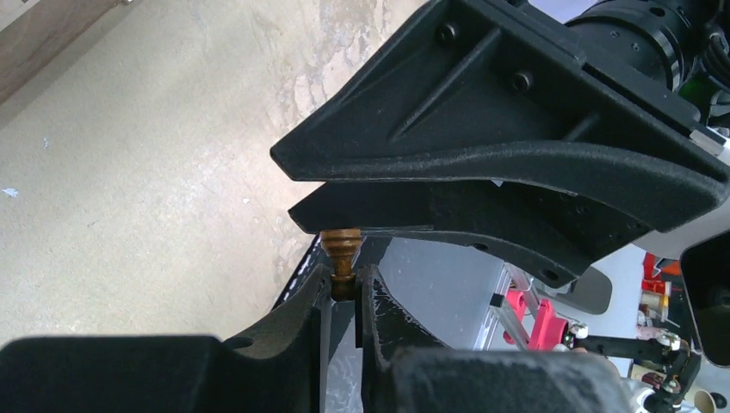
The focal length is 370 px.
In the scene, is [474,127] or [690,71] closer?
[474,127]

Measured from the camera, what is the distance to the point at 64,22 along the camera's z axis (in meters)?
0.226

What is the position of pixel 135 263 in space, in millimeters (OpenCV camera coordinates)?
(-185, 42, 289)

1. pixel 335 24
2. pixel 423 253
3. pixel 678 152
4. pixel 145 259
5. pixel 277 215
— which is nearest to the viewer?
pixel 678 152

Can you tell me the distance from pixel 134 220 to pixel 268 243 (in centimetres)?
12.7

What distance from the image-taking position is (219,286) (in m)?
0.345

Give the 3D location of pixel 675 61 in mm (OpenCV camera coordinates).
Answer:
(116, -57, 139)

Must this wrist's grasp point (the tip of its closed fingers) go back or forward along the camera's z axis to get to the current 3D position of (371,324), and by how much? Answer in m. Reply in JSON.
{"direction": "back", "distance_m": 0.063}

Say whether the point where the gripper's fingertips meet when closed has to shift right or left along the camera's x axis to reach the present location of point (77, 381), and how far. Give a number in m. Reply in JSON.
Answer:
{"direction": "left", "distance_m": 0.016}

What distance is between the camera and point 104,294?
27.5cm

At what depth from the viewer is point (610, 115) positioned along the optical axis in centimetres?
10.1

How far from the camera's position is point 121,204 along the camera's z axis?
0.278m

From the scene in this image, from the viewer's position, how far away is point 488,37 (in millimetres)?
107

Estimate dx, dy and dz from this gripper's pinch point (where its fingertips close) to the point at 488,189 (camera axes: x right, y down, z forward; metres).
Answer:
(0.058, -0.034, 0.011)

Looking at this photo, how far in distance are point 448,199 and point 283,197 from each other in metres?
0.266

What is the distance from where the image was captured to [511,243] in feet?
0.496

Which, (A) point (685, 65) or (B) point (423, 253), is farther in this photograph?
(B) point (423, 253)

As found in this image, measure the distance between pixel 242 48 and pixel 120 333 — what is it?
26.3 cm

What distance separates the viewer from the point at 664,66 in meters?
0.138

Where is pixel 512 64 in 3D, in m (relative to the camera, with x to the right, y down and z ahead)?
(0.042, -0.043, 0.110)

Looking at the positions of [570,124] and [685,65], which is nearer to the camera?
[570,124]

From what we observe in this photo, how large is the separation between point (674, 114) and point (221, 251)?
33.6 cm

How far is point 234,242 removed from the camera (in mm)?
352

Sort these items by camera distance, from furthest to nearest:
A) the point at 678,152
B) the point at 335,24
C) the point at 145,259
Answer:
the point at 335,24 → the point at 145,259 → the point at 678,152

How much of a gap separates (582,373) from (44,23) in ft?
1.017

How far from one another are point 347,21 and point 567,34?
380 mm

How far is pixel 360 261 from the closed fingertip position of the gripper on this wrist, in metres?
0.333
